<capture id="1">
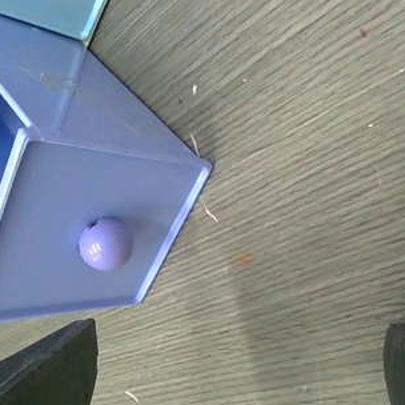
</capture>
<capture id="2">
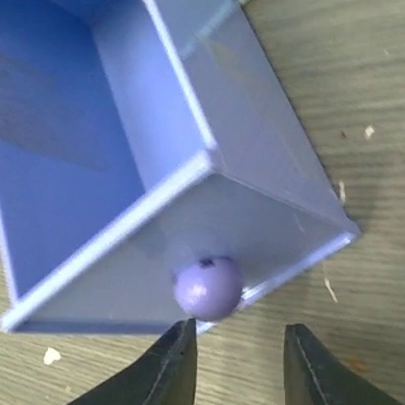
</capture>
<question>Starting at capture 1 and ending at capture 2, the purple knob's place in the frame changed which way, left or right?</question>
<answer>right</answer>
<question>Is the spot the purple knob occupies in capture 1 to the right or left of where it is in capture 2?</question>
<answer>left</answer>
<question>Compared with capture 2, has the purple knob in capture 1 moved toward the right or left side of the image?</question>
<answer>left</answer>
